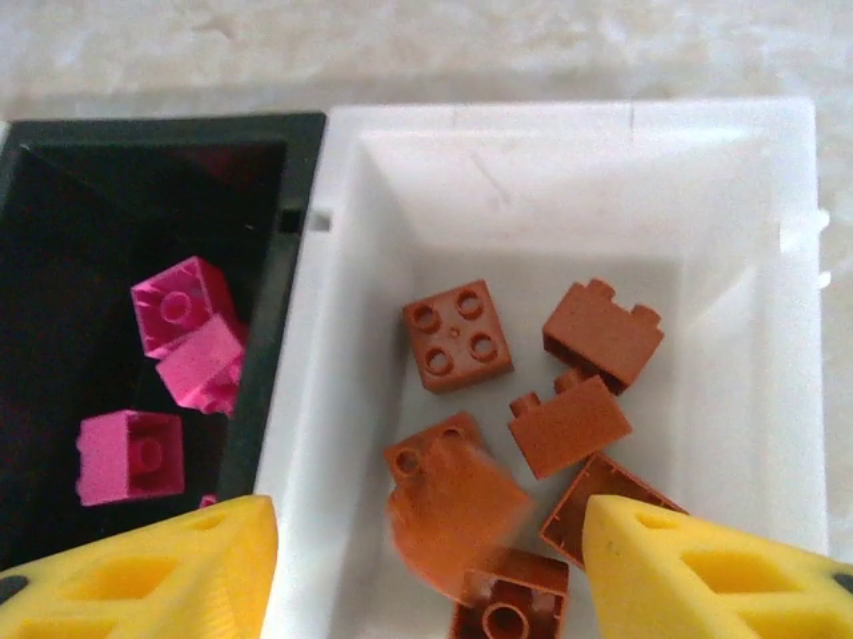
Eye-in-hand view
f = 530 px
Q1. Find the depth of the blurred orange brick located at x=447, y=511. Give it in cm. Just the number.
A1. 14.3

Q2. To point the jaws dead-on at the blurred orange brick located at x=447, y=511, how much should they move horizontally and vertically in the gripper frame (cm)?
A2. right: 0.5; down: 3.6

